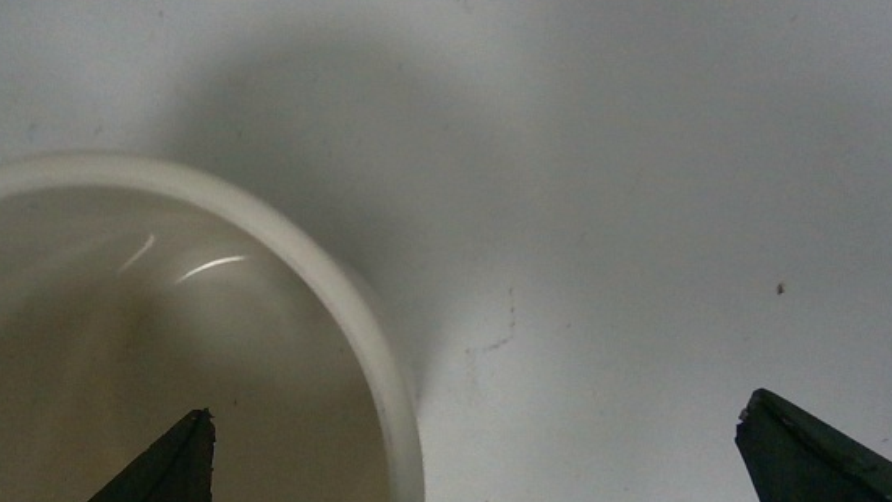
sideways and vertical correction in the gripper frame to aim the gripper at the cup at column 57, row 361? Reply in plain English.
In the gripper's frame, pointing the fingers straight at the cup at column 57, row 361 calls for a shift of 89 mm to the left and 26 mm down.

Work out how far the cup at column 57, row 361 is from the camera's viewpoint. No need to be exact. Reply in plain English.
153 mm from the camera.

